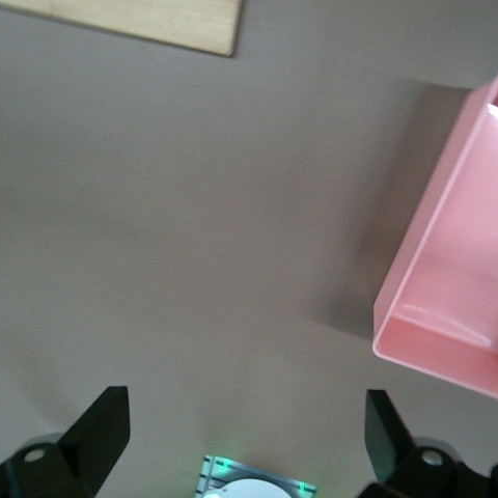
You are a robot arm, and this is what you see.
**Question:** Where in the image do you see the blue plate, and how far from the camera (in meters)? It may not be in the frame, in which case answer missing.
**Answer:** missing

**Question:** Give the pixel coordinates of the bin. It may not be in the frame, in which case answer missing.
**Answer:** (430, 280)

